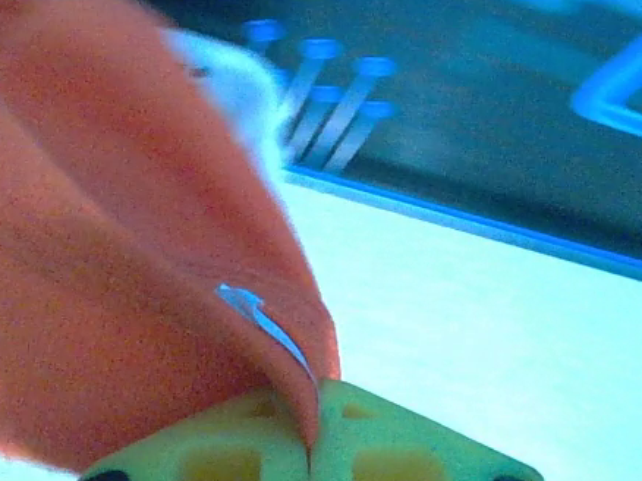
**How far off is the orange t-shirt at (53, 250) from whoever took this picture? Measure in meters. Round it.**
Along the camera's viewing axis, the orange t-shirt at (53, 250) is 0.10 meters out.

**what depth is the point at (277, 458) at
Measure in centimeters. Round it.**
In camera coordinates, the point at (277, 458) has a depth of 7 centimeters.

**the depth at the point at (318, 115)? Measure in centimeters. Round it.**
The point at (318, 115) appears at a camera distance of 41 centimeters.

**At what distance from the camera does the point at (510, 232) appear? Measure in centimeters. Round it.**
Looking through the camera, the point at (510, 232) is about 51 centimeters away.

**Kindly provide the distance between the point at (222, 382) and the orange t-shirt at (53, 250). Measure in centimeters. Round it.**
A straight line from the point at (222, 382) to the orange t-shirt at (53, 250) would be 4 centimeters long.

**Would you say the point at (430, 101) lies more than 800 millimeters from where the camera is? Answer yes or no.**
no

